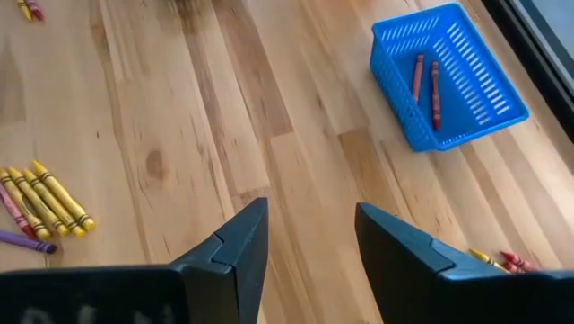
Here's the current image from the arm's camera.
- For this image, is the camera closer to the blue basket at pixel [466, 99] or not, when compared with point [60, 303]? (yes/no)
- no
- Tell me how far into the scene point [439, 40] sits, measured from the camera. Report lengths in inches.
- It's roughly 14.0 inches from the lens.
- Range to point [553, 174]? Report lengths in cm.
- About 33.7 centimeters.
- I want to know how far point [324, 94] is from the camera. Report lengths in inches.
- It's 13.6 inches away.
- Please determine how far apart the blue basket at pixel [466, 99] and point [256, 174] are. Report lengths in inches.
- Close to 10.4 inches.
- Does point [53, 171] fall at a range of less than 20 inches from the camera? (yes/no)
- yes
